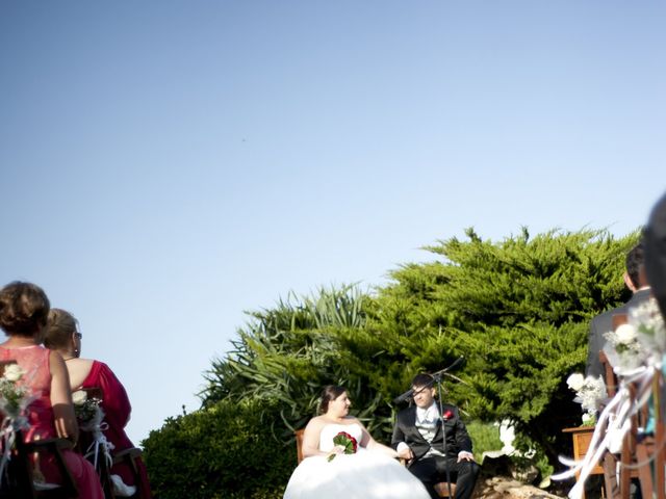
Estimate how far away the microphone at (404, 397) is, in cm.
962.9
